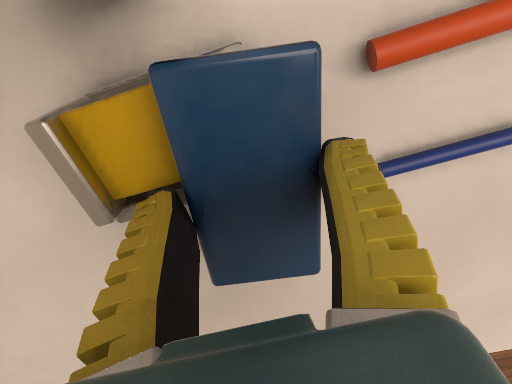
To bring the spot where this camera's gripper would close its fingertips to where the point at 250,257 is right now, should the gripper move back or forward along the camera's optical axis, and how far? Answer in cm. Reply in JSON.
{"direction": "forward", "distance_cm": 2.1}

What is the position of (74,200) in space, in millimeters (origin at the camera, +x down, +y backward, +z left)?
(7, -226, 140)

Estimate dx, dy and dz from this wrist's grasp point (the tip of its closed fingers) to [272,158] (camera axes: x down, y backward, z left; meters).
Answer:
(-0.016, 0.012, -0.008)

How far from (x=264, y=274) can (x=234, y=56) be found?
117mm

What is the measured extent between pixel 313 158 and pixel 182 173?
0.193ft

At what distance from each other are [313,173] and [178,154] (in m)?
0.061

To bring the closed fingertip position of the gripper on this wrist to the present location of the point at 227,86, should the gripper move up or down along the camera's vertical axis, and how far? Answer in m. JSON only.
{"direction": "up", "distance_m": 0.041}

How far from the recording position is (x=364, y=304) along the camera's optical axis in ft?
0.199

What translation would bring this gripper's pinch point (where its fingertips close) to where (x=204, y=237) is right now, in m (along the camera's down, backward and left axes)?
(0.023, -0.011, 0.026)

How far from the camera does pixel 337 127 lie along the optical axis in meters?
0.201

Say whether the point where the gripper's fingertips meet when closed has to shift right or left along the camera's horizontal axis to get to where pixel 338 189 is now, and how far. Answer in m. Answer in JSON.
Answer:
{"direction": "right", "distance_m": 0.028}

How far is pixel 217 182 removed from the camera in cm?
13.4

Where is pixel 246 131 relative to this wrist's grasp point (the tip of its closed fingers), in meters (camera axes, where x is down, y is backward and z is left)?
(-0.026, 0.019, 0.003)

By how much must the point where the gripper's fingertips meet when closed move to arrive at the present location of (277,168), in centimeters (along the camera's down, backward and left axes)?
(-1.2, 0.9, -1.1)

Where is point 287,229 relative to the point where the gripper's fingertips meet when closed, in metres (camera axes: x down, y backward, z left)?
(0.018, -0.011, -0.017)

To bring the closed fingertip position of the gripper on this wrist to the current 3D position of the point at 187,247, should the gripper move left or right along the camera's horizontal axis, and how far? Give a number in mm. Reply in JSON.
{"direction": "left", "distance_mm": 27}

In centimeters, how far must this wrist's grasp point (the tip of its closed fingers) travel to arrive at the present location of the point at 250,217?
1.3

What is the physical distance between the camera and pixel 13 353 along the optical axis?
326 mm

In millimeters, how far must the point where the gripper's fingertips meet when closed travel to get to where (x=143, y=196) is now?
71

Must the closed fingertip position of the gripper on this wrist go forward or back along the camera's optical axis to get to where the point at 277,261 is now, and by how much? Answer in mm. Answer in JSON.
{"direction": "forward", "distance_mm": 24}
